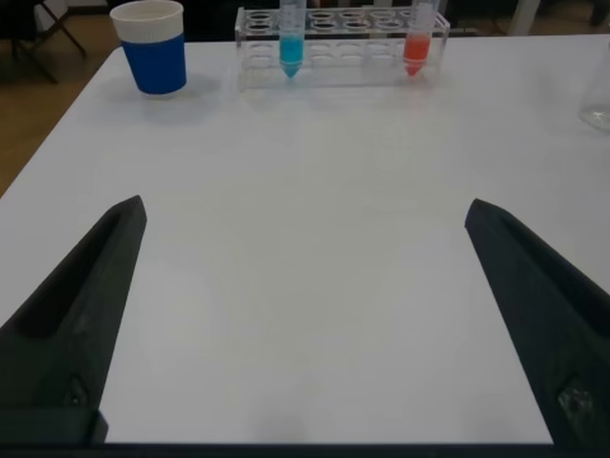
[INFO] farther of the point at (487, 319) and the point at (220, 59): the point at (220, 59)
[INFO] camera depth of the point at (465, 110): 46.8cm
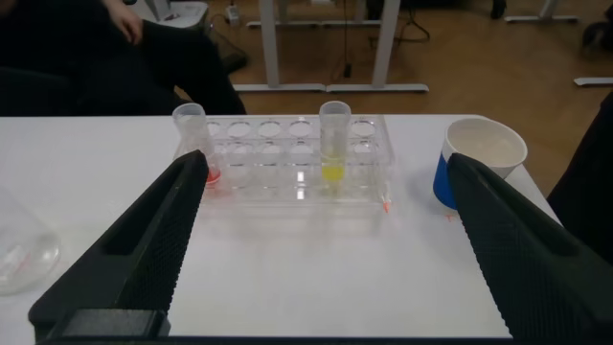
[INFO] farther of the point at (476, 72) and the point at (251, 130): the point at (476, 72)
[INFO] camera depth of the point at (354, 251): 33.3cm
